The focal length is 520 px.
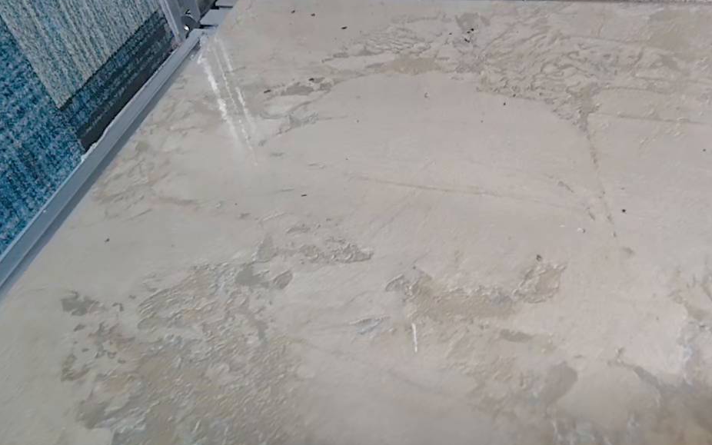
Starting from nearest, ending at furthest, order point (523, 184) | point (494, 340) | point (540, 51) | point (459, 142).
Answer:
point (494, 340), point (523, 184), point (459, 142), point (540, 51)

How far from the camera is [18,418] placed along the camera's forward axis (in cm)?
20.7

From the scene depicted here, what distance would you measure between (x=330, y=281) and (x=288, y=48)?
19.5 cm

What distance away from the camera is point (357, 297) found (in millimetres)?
217

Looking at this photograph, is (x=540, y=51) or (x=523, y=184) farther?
(x=540, y=51)

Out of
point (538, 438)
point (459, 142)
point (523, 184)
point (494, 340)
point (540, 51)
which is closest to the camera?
point (538, 438)

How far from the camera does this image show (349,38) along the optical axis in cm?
36.0

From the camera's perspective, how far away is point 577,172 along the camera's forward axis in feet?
0.799

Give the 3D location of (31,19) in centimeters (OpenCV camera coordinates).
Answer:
(-19.1, -11.3, 34.3)

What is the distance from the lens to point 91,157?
0.319 meters

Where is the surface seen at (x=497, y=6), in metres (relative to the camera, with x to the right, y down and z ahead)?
(0.101, -0.142, 0.362)

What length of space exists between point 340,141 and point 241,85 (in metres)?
0.090

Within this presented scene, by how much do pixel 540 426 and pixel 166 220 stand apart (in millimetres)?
195

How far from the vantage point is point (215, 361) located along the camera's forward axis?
0.681 ft

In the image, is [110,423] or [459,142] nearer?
[110,423]

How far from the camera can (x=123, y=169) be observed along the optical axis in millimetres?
300

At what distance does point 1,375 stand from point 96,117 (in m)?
0.192

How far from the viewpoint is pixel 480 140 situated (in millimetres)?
271

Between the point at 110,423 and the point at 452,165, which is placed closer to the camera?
the point at 110,423

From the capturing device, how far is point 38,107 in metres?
0.349

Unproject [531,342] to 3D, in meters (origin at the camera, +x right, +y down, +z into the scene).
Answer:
(0.068, 0.043, 0.189)

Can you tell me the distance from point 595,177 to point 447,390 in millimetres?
127

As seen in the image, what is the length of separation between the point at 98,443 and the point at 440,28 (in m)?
0.293
